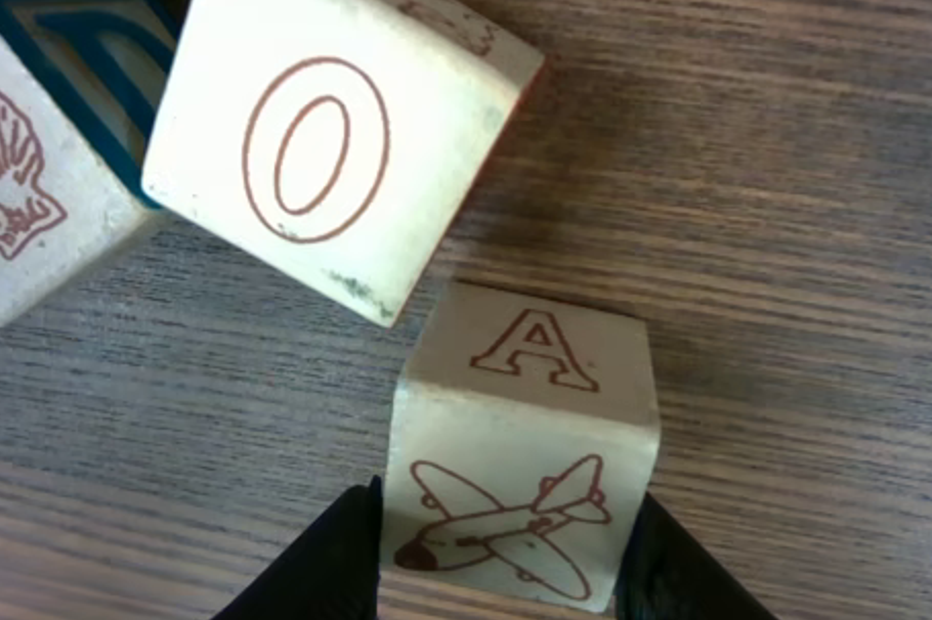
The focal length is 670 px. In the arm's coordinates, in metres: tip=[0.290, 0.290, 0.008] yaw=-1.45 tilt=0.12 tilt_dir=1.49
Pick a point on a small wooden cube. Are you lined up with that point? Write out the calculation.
Small wooden cube: pixel (9, 74)
Where the gripper would land: (496, 517)
Gap right in the image ~ -0.047 m
Gap up in the image ~ 0.062 m
Image right, in the arm's axes = (cos(yaw), sin(yaw)) = (cos(-1.45), sin(-1.45)) = (0.121, -0.993)
Image up, in the arm's axes = (-sin(yaw), cos(yaw)) = (0.993, 0.121)
Move = gap right * image right + gap up * image up = -0.047 * (0.121, -0.993) + 0.062 * (0.993, 0.121) = (0.056, 0.054) m
Goal = tip + move = (0.290, 0.290) + (0.056, 0.054) = (0.346, 0.344) m
Length of the move = sqrt(0.056**2 + 0.054**2) = 0.078 m
Lined up (within 0.02 m)? 0.078 >= 0.02, so no
